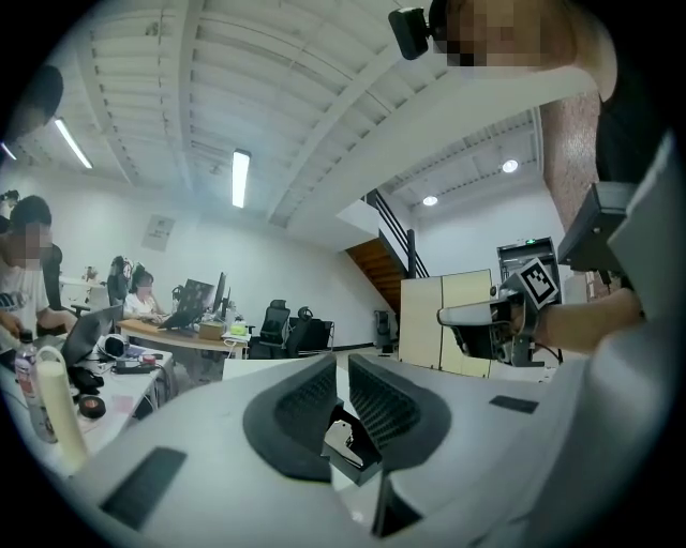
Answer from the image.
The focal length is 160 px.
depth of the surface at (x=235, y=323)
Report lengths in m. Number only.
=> 1.463
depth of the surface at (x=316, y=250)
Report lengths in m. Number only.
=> 4.723
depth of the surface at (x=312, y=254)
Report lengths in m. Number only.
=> 4.617
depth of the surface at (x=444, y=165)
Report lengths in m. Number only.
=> 5.386
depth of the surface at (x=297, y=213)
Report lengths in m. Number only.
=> 3.569
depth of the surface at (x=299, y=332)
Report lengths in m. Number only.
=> 2.250
